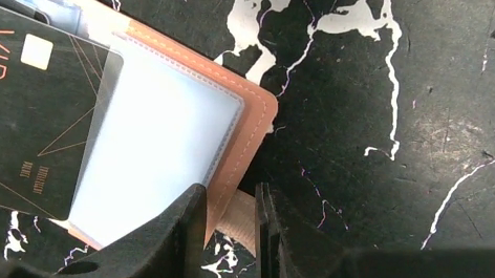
> Would a small pan to the right move the thin credit card located at 34,75 closer to the edge of the picture?
Yes
> In the camera view, is neither 'the gripper is left of the thin credit card located at 34,75' nor 'the thin credit card located at 34,75 is right of the gripper' false?
No
